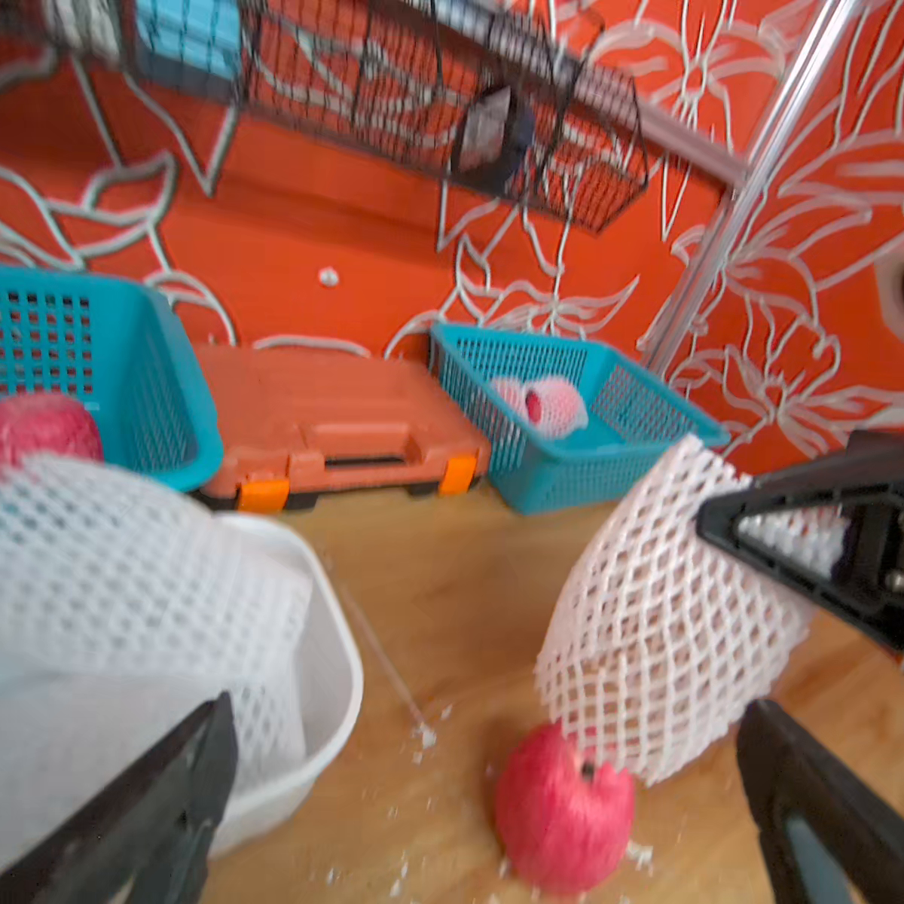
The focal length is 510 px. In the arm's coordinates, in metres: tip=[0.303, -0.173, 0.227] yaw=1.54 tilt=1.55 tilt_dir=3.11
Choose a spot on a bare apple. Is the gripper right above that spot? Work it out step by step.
Bare apple: pixel (564, 805)
Going straight down, the gripper lands: below the image
Offset right in the image: about 0.093 m
Offset up in the image: about 0.085 m
Image right, in the arm's axes = (cos(yaw), sin(yaw)) = (cos(1.54), sin(1.54)) = (0.031, 1.000)
Image up, in the arm's axes = (-sin(yaw), cos(yaw)) = (-1.000, 0.031)
Move = offset right * image right + offset up * image up = 0.093 * (0.031, 1.000) + 0.085 * (-1.000, 0.031) = (-0.082, 0.096) m
Target = tip + move = (0.303, -0.173) + (-0.082, 0.096) = (0.221, -0.077) m
Distance to move = sqrt((-0.082)^2 + 0.096^2) = 0.126 m
Lined up (within 0.02 m)? 0.126 >= 0.02, so no
